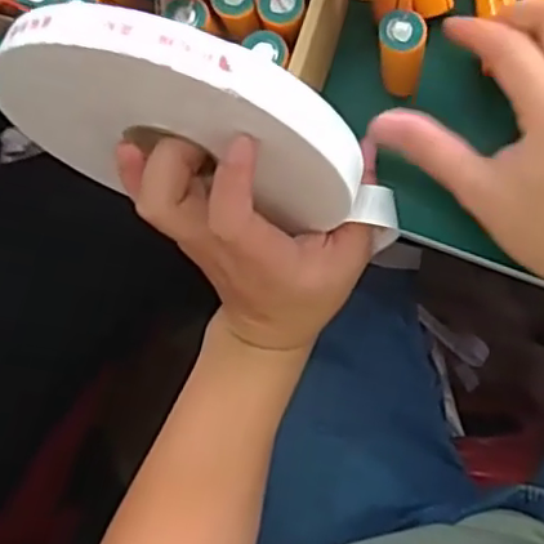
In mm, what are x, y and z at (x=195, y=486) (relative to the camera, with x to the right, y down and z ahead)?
(-37, 109, 425)

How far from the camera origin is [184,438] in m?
0.431

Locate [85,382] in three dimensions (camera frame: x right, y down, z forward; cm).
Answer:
(-19.3, 11.2, 87.7)

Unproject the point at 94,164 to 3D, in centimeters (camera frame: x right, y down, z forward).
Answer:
(-9.2, -5.9, 41.7)

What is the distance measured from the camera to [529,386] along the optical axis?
96.1 centimetres

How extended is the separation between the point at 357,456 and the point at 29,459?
42.9 cm

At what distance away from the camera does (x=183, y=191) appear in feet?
1.151

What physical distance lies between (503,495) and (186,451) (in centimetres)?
25.8

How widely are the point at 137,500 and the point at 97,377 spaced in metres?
0.465

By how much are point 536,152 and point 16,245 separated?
0.589m

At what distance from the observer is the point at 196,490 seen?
425mm

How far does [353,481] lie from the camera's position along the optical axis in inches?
21.29

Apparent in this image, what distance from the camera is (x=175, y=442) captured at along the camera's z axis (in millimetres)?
433

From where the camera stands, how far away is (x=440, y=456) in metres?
0.589

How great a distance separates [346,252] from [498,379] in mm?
648

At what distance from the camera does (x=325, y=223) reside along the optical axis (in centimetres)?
39.4

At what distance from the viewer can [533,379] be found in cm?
96.0
